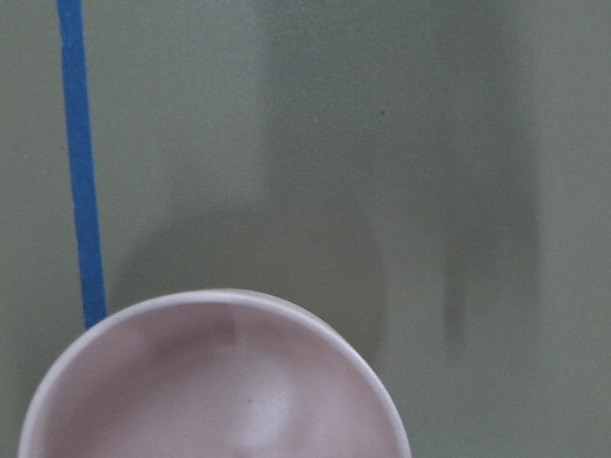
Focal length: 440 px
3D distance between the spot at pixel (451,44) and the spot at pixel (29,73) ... 17.4 centimeters
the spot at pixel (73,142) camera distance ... 18.5 centimeters
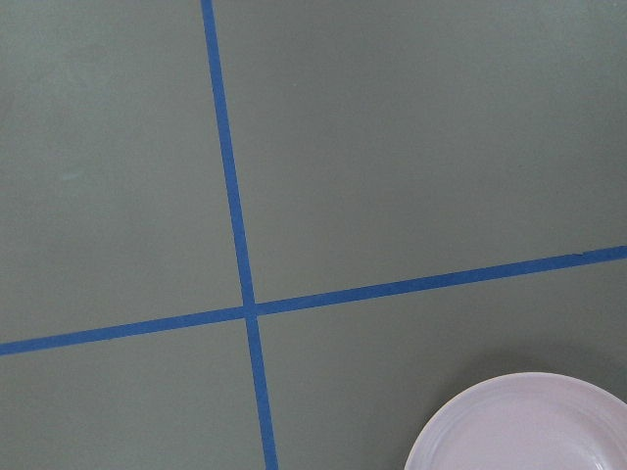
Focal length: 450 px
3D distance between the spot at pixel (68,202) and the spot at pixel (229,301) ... 17.2 centimeters
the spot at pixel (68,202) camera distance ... 40.5 centimeters
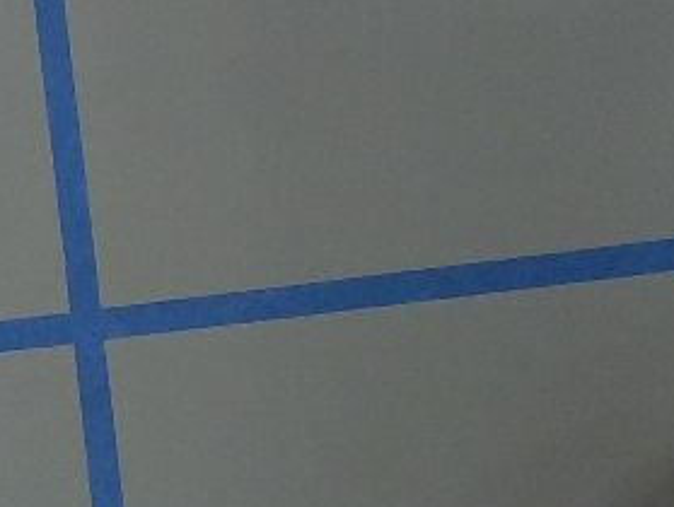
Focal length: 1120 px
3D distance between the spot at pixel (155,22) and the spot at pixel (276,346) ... 11.1 centimeters
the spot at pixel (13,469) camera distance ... 35.3 centimeters
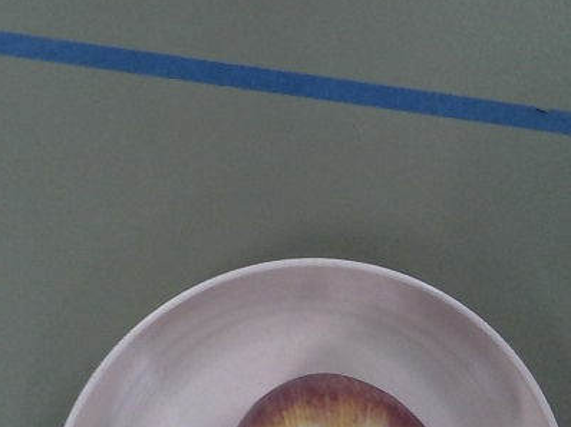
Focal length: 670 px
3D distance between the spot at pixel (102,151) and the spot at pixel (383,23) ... 13.2 centimeters
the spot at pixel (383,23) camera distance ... 29.5 centimeters
